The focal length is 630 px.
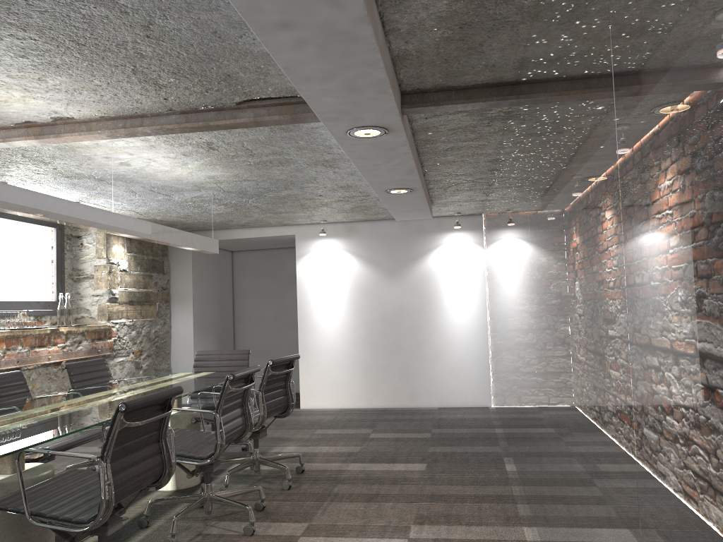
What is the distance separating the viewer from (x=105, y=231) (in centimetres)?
355

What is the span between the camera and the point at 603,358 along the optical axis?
53.2 inches

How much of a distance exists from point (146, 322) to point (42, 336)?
5.81 ft

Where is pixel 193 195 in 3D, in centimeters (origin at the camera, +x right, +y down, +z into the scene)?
(-143, -64, 530)

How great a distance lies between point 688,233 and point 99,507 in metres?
2.16

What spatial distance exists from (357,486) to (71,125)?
271 centimetres

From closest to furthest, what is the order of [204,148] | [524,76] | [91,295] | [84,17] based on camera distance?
[84,17] < [524,76] < [204,148] < [91,295]

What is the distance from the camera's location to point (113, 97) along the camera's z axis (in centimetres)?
288

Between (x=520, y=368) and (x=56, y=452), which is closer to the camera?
(x=56, y=452)

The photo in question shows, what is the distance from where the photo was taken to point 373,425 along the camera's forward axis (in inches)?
239

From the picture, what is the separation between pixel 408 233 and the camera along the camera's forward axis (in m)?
7.17

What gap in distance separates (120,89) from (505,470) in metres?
3.35

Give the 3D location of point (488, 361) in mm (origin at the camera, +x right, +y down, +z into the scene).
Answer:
(1407, 1007, 6952)

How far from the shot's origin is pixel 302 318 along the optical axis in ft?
24.0

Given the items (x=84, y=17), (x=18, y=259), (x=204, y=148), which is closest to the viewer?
(x=84, y=17)

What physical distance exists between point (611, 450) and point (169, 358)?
6806mm

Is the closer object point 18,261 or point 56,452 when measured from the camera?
point 56,452

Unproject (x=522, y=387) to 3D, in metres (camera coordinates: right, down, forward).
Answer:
(0.83, 0.60, 3.21)

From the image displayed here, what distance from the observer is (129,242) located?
6.68 meters

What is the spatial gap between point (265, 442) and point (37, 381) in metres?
1.94

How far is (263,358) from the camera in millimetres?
8762

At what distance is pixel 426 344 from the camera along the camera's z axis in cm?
707

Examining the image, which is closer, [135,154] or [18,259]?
[135,154]
